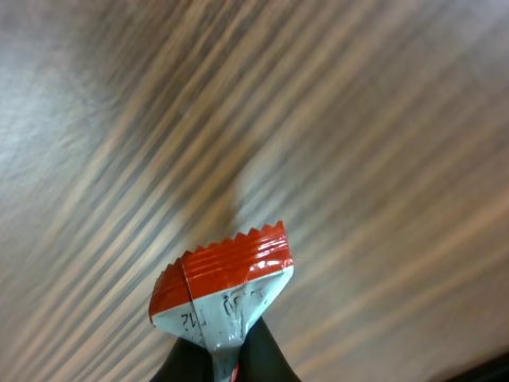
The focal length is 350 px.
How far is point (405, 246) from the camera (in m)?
0.114
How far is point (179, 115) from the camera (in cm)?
7.5
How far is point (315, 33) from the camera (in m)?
0.068
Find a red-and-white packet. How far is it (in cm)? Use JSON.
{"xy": [221, 285], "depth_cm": 7.2}
